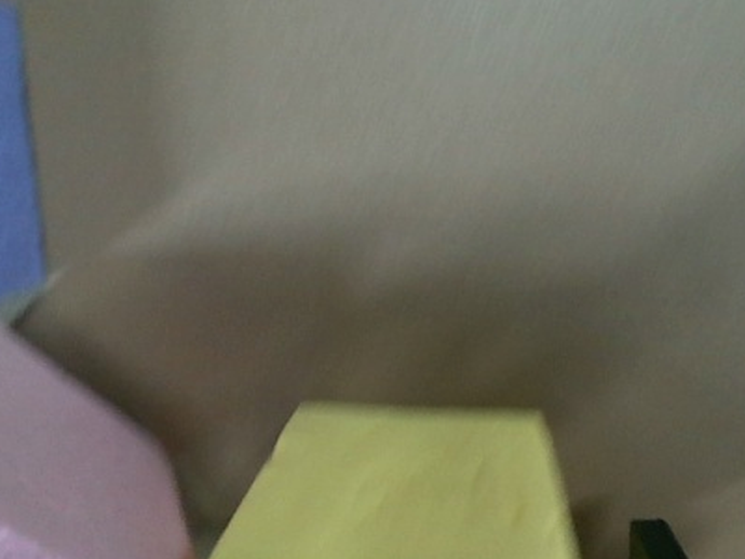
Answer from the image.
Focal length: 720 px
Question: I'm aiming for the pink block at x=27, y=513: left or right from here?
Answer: left

